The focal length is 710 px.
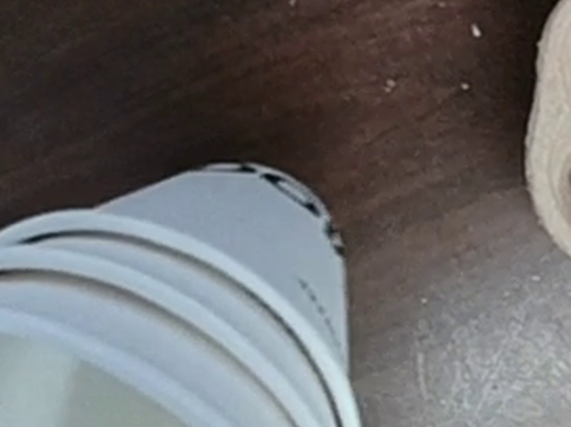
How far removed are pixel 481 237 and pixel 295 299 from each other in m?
0.170

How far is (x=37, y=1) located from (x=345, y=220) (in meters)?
0.163

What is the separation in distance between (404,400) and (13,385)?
194 mm

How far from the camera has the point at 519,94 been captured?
25.9cm

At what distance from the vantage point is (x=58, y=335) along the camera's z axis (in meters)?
0.084

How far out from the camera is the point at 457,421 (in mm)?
285

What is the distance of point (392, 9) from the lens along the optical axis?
262 mm

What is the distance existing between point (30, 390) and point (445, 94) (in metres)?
0.190

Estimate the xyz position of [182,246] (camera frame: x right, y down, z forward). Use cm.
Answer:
(-1.6, 0.5, 11.1)

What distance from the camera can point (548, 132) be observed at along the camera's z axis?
0.711ft

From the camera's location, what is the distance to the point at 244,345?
0.094 metres

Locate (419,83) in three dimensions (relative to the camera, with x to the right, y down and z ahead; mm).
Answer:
(51, -50, 265)

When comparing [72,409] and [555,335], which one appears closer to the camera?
[72,409]

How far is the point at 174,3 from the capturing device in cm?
27.8

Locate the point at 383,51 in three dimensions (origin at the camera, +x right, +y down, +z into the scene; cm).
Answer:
(3.7, -6.2, 26.6)

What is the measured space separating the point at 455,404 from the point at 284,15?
0.173 m

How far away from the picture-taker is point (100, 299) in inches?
3.59

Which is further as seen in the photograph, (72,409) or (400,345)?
(400,345)

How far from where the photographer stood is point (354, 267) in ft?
0.922

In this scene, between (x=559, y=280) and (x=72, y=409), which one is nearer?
(x=72, y=409)
